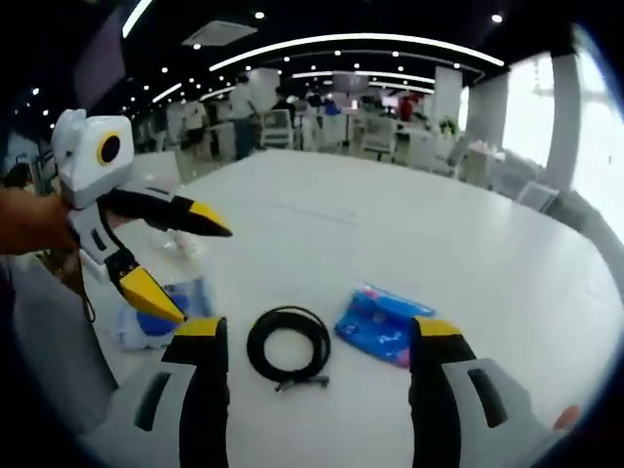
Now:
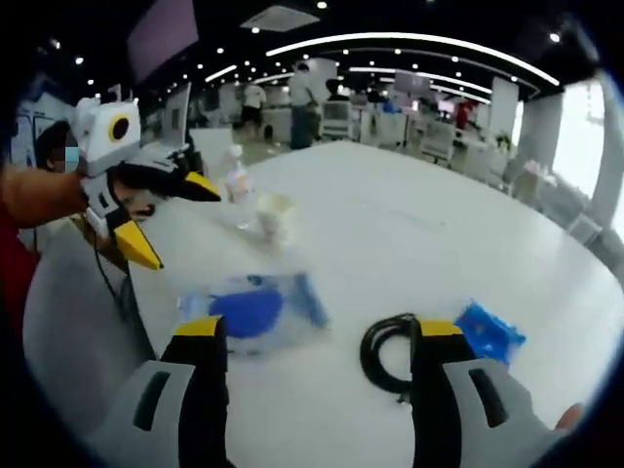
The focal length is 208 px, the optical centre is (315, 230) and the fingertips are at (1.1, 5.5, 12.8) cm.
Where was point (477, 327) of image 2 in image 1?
[375, 315]
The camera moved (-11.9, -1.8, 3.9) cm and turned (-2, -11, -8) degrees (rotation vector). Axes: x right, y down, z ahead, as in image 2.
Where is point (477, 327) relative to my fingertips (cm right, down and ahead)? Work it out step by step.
In image 1: (375, 315)
Lens distortion: too large to triangulate
Depth by eye ≈ 20.4 cm
Right of the camera ≈ 23.1 cm
Down from the camera ≈ 13.8 cm
From the fingertips = (right, down, depth) - fingertips = (23.1, 13.8, 20.4) - (1.1, 5.5, 12.8) = (22.0, 8.3, 7.6) cm
Would closing now pinch that exact spot? no
